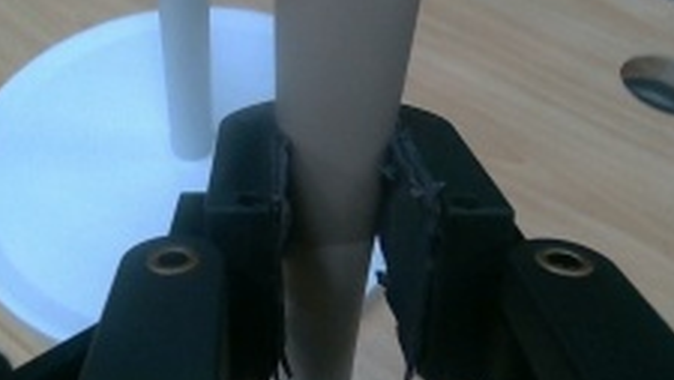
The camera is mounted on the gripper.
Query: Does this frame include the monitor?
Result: no
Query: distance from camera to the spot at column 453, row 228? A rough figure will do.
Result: 0.08 m
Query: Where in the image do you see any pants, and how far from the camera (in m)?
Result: no pants in view
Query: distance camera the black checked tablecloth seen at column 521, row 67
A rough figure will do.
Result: no black checked tablecloth in this image
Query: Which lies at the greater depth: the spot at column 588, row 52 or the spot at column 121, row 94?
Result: the spot at column 588, row 52
